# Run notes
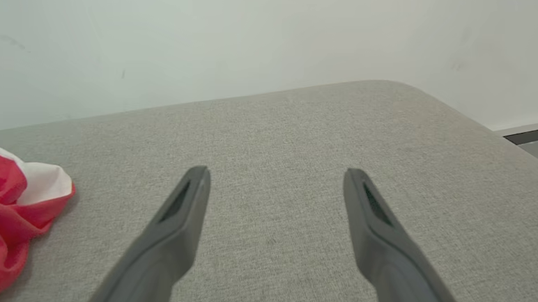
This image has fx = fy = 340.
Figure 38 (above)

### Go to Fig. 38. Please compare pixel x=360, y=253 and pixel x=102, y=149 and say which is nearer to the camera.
Closer: pixel x=360, y=253

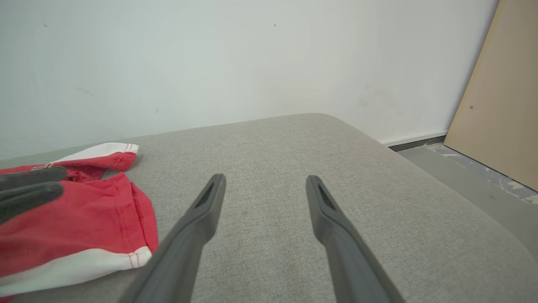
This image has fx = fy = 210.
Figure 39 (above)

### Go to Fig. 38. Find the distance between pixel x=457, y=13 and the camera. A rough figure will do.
It's 27in away.

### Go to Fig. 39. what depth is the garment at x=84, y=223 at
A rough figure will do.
Maybe 7in.

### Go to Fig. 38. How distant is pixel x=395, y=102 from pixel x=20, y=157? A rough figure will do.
Around 16in, point to point.

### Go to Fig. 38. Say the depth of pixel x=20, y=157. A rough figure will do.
Depth: 14in.

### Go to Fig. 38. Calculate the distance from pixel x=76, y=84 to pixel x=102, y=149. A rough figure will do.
Somewhere around 14in.

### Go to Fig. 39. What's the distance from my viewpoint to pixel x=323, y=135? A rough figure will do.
Roughly 15in from the viewpoint.

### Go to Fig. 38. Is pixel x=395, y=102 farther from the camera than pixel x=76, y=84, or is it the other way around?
It's pixel x=76, y=84.

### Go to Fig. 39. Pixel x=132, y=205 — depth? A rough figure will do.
Estimated at 8in.

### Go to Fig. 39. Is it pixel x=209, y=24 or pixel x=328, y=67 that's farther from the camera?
Farther: pixel x=328, y=67

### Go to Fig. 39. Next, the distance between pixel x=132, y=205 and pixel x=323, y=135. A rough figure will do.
approx 12in

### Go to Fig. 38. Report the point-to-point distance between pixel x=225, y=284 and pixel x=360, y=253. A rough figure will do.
Looks like 6in.

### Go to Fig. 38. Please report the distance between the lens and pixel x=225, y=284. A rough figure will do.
The camera is 8in from pixel x=225, y=284.

